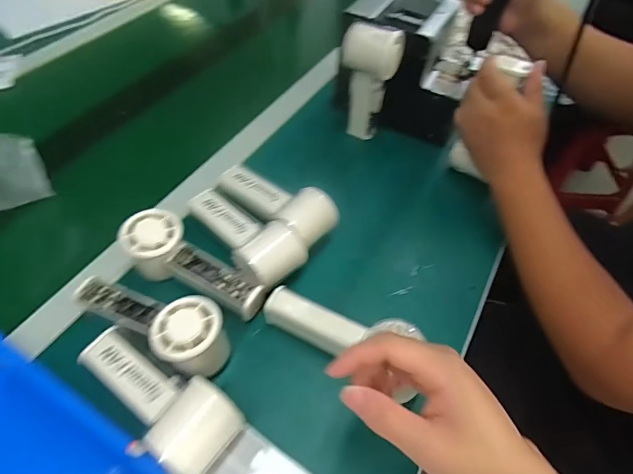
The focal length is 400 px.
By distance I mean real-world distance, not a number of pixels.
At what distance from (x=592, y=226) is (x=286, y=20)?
1.229m

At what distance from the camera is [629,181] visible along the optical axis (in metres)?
1.328

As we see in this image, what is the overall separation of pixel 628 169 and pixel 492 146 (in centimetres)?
120.2

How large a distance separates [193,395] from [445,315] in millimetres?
255

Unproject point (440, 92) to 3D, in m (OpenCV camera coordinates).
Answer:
(0.164, -0.191, 0.529)

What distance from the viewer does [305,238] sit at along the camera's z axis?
421 mm

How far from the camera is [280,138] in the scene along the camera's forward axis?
1.895 ft

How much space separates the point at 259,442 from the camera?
1.112 ft

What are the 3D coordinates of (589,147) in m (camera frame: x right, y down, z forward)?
(1.064, -0.348, 1.558)

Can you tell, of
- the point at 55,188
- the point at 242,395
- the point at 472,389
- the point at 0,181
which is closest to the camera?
the point at 472,389

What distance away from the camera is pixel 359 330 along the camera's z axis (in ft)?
1.190

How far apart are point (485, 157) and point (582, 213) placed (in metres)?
1.202

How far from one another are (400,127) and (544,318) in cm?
33.5

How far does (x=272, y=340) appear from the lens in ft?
1.308

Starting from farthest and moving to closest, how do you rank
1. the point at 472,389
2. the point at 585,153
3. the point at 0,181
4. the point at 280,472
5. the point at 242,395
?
the point at 585,153 > the point at 0,181 > the point at 242,395 > the point at 280,472 > the point at 472,389

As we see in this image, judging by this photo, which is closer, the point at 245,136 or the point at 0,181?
the point at 0,181

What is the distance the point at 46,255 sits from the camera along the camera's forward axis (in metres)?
0.533

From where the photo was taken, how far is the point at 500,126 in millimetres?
442

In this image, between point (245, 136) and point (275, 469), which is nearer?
point (275, 469)

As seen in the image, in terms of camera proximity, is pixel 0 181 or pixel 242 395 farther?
pixel 0 181

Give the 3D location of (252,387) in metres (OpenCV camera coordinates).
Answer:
(-0.061, 0.142, 0.377)

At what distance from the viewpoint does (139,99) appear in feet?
2.095

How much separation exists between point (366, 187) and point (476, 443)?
1.178 ft
